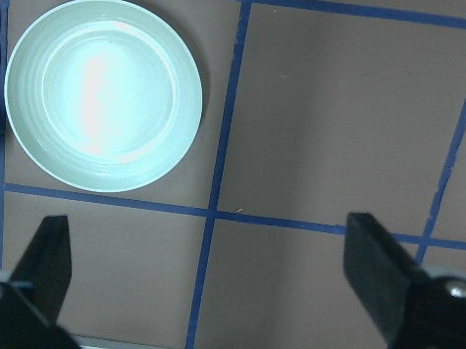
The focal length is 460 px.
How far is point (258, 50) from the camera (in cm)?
45.9
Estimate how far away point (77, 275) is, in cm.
54.2
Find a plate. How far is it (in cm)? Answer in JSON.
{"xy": [104, 94], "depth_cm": 47.1}
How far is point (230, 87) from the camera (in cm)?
47.0
